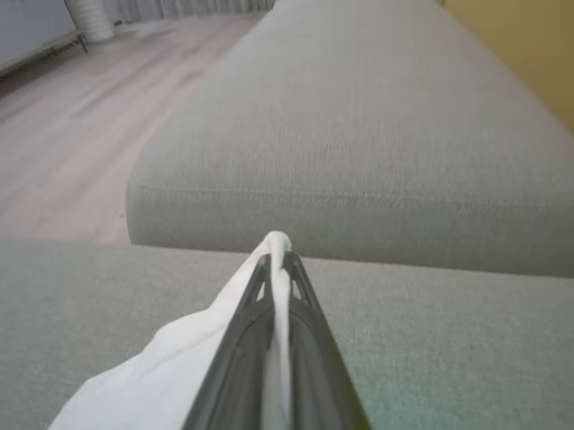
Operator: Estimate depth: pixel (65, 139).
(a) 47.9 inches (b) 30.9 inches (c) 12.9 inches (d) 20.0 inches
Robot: a
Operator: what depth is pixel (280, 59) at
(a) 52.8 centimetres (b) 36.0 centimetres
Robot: a
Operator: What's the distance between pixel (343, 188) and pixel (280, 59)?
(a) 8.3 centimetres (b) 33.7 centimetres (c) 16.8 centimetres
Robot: b
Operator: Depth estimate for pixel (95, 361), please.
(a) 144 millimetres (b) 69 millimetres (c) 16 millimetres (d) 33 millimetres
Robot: a
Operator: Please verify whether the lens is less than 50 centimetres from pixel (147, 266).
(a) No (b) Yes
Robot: b
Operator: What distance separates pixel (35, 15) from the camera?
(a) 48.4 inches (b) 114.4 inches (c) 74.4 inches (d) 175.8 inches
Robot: c
